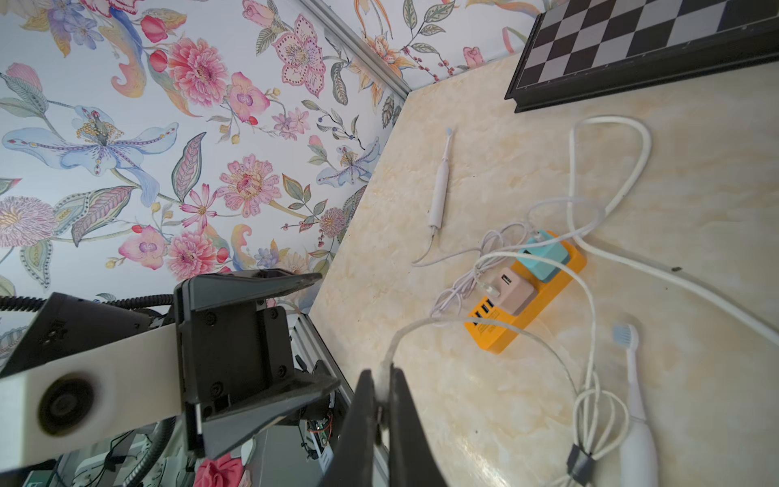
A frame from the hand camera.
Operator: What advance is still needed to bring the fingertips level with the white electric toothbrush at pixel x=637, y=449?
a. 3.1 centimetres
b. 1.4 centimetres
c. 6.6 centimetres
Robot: c
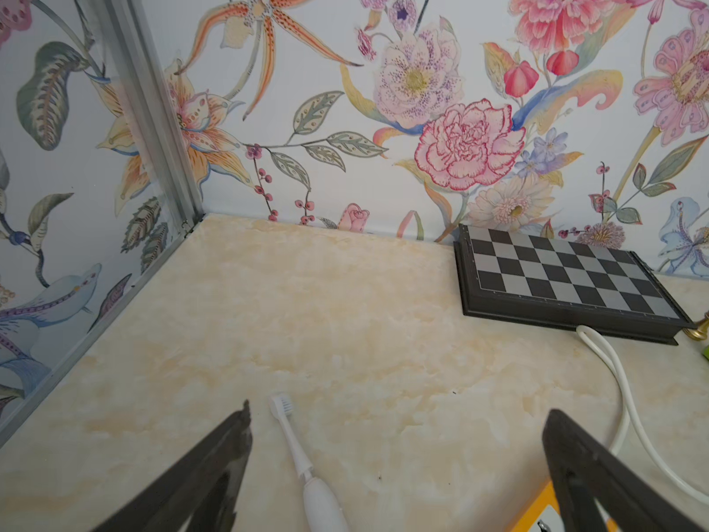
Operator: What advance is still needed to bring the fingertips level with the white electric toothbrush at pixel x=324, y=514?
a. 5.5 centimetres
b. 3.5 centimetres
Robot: a
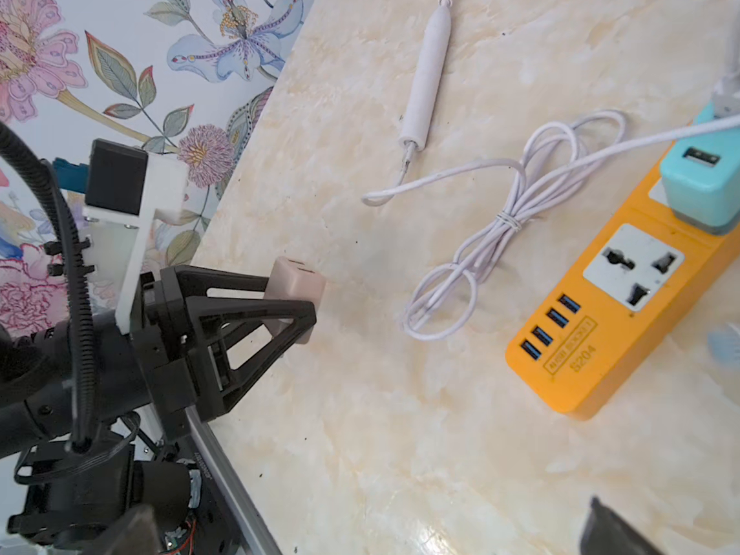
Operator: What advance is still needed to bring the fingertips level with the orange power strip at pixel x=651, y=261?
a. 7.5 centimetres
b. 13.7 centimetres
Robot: b
